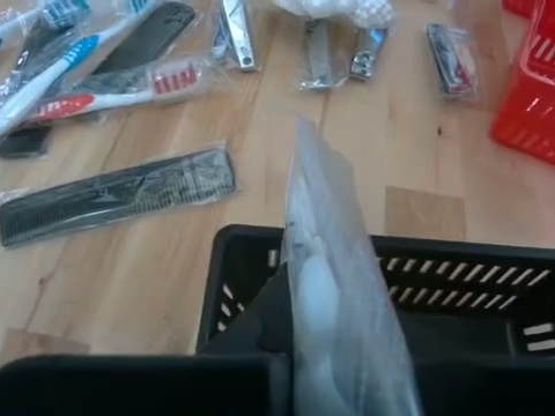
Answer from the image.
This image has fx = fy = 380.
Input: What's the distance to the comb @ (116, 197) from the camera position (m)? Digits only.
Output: 0.204
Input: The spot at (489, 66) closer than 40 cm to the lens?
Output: Yes.
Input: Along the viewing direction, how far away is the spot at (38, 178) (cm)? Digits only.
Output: 20.8
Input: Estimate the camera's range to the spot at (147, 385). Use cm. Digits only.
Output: 3.4
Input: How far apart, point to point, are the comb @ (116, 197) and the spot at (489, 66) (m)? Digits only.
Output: 0.274
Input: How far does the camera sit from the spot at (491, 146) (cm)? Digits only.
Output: 23.8
